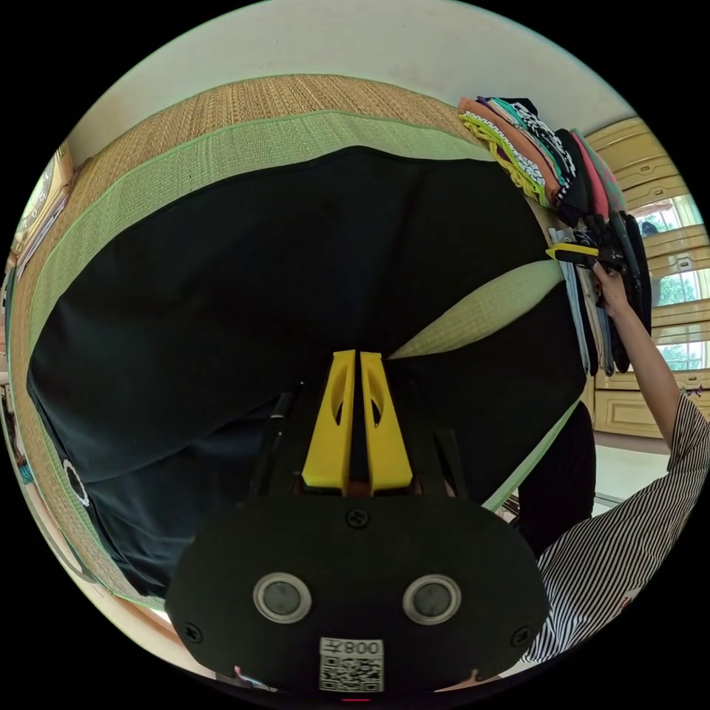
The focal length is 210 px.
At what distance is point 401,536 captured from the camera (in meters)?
0.04

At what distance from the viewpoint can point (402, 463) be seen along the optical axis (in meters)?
0.07

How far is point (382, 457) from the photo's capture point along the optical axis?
0.229 feet
